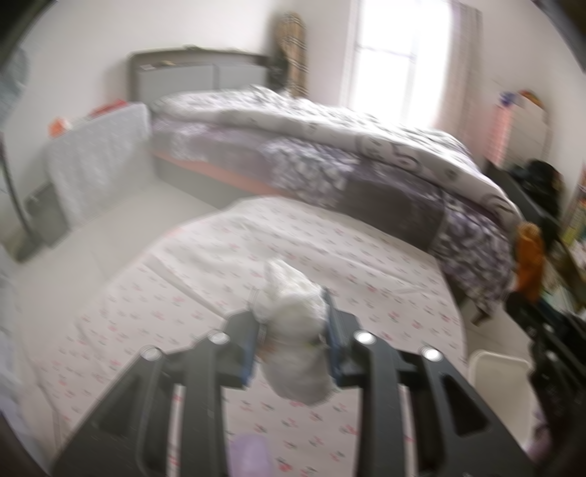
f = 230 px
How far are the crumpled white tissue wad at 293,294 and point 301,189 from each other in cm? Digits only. 56.9
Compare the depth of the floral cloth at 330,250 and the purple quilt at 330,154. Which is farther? purple quilt
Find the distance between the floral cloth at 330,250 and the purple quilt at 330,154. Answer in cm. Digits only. 34.8
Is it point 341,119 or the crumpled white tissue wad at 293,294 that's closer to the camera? crumpled white tissue wad at 293,294
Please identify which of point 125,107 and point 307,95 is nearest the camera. point 125,107
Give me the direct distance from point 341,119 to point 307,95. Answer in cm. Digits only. 170.1
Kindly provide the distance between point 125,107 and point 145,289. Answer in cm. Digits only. 113.1
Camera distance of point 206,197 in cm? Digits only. 101.8
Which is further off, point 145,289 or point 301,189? point 301,189
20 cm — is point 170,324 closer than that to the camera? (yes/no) No
